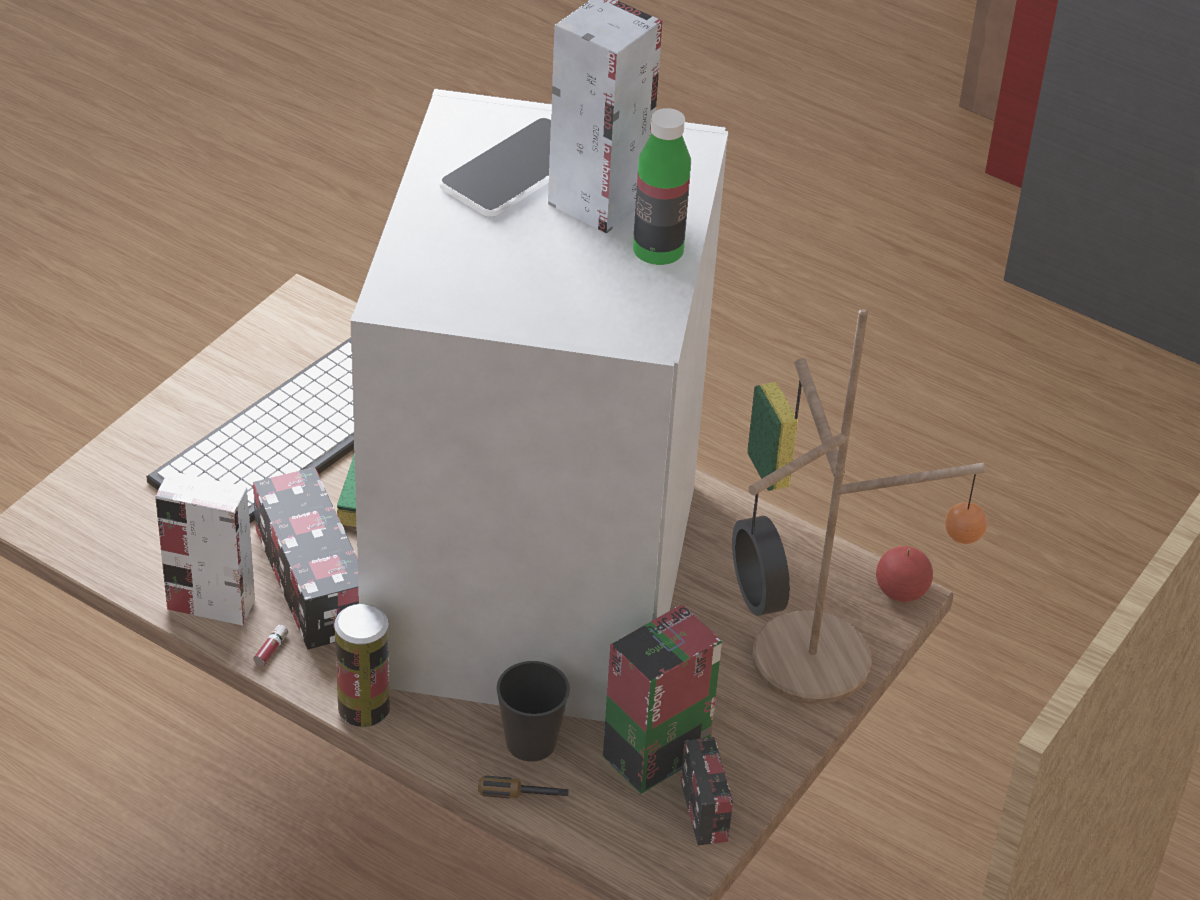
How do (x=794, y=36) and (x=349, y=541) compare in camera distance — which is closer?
(x=349, y=541)

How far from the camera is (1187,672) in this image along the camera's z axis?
2.445 metres

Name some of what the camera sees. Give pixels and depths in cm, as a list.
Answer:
- ball [966, 523]: 249.8 cm
- screwdriver [512, 788]: 253.3 cm

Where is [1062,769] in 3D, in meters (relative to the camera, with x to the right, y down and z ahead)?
(0.379, 0.262, 2.099)

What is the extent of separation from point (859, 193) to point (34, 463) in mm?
1470

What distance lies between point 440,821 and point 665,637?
37.22 inches

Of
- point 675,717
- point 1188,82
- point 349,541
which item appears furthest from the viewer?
point 1188,82

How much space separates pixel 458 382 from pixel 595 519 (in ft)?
0.657

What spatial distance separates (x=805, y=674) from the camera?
2.664m

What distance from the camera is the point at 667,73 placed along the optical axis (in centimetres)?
458.6

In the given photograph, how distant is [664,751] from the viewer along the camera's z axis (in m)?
2.537

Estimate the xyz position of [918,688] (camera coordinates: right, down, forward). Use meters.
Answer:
(0.441, 0.330, 3.541)

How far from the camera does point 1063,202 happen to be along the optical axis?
403.2cm

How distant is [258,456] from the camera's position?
9.401 feet

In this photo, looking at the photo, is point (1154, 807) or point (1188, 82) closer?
point (1154, 807)

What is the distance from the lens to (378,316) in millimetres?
2314

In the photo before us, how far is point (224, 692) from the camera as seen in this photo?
3481 mm

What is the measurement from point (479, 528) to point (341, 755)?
1029mm
